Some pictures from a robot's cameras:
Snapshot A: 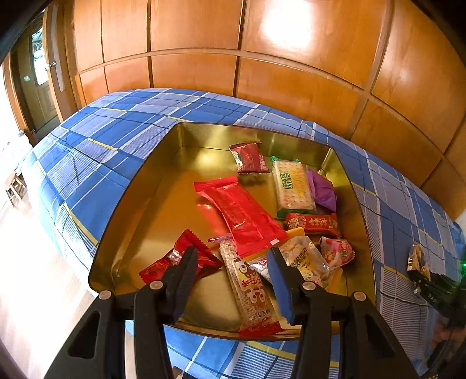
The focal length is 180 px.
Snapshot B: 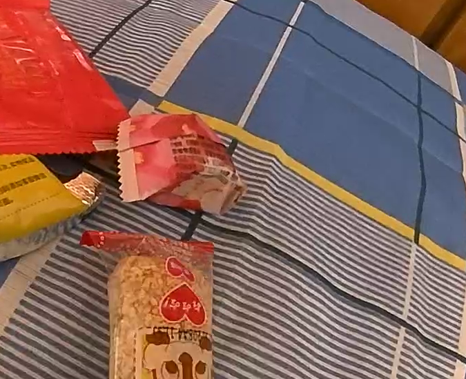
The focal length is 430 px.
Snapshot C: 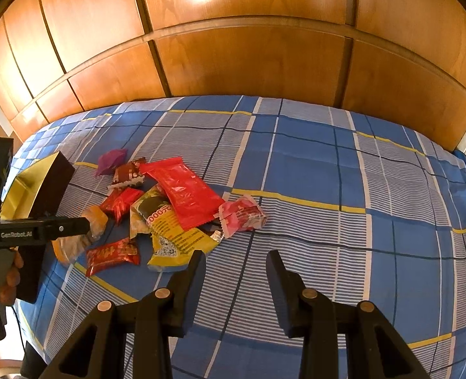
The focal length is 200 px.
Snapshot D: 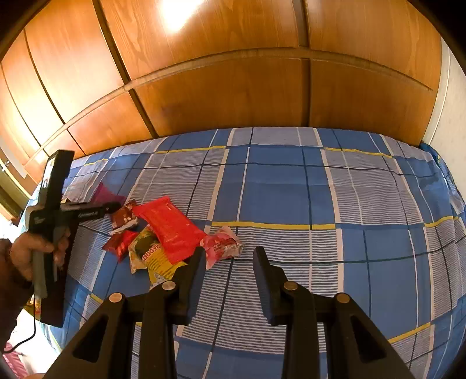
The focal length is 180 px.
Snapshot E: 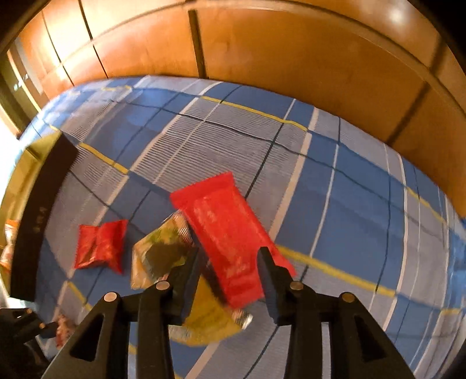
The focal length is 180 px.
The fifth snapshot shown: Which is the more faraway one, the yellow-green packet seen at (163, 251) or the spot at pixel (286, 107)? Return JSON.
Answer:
{"result": "spot at pixel (286, 107)"}
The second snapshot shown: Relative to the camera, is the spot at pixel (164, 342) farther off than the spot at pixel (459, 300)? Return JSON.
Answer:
{"result": false}
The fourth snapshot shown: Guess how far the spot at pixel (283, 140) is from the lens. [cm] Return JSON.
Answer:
{"result_cm": 30.5}
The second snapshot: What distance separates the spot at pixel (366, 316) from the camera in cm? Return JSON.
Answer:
{"result_cm": 15.1}
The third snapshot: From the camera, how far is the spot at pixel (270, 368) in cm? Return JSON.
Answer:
{"result_cm": 11.4}
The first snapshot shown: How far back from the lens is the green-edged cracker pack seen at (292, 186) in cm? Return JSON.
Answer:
{"result_cm": 23.7}
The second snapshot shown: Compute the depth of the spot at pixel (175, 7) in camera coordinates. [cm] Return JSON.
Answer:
{"result_cm": 22.5}
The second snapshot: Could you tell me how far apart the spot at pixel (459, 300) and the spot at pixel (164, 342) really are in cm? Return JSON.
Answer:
{"result_cm": 14.7}
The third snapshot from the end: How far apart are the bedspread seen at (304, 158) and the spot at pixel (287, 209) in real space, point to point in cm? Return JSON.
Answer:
{"result_cm": 8.4}
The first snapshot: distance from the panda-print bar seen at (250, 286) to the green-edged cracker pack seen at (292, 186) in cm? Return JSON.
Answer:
{"result_cm": 14.8}
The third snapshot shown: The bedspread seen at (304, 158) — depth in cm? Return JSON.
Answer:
{"result_cm": 24.9}
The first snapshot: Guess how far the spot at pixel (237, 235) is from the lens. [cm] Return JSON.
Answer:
{"result_cm": 17.1}
